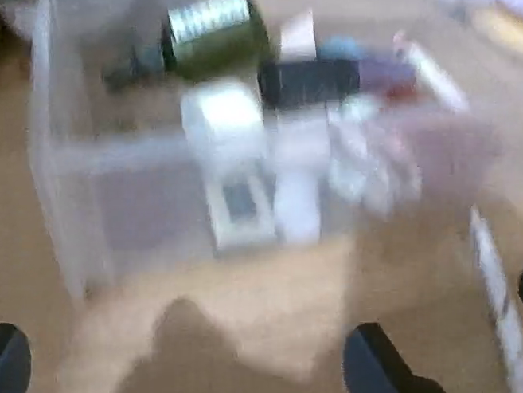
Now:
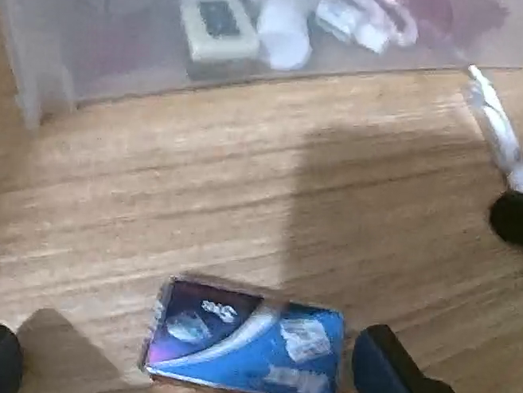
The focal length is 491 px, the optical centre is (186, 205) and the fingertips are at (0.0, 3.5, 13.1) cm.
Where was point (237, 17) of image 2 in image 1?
[256, 197]
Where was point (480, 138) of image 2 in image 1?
[476, 287]
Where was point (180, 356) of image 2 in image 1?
out of view
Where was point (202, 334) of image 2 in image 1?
out of view
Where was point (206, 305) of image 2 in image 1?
out of view
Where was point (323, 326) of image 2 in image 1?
out of view
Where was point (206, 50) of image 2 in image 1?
[230, 232]
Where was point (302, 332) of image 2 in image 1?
out of view
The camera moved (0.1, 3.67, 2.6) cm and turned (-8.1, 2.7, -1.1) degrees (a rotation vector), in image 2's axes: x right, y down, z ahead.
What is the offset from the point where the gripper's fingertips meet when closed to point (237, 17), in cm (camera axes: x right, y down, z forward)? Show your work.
Match in image 1: (256, 197)
Lens distortion: too large to triangulate
Depth ≈ 15.2 cm
Right of the camera ≈ 1.7 cm
Down from the camera ≈ -6.2 cm
Offset = (right, down, depth) − fingertips = (1.7, -6.2, 15.2) − (0.0, 3.5, 13.1) = (1.7, -9.7, 2.1) cm
Between the fingers? no
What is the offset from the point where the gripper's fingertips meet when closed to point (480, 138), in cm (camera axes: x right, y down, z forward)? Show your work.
Match in image 1: (476, 287)
Lens distortion: too large to triangulate
Depth ≈ 17.6 cm
Right of the camera ≈ 12.2 cm
Down from the camera ≈ -2.8 cm
Offset = (right, down, depth) − fingertips = (12.2, -2.8, 17.6) − (0.0, 3.5, 13.1) = (12.2, -6.3, 4.5) cm
Between the fingers? no
